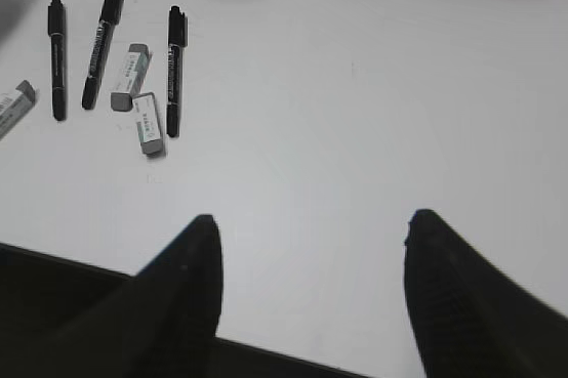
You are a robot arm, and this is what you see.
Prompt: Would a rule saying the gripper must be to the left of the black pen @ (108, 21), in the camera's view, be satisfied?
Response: no

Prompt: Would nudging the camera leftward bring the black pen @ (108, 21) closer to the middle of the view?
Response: yes

